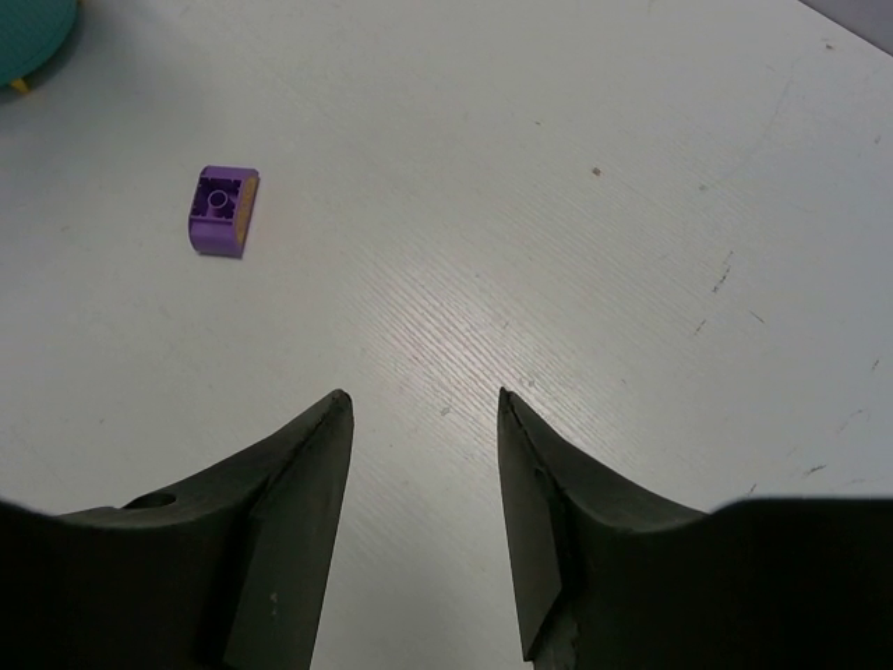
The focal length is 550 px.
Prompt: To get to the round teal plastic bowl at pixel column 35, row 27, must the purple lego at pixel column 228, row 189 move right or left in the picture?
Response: left

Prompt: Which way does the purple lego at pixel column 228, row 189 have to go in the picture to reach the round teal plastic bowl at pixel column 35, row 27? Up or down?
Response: up

